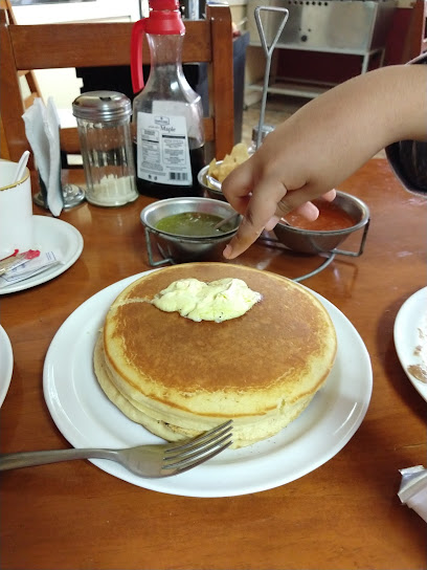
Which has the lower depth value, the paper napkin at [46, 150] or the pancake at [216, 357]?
The pancake.
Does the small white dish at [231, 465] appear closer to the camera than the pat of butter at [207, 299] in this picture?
Yes.
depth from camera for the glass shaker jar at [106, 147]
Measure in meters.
0.715 m.
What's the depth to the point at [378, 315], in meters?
0.556 m.
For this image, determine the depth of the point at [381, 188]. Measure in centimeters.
78.2 cm.
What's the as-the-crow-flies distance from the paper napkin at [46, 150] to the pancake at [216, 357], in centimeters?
36.5 cm.
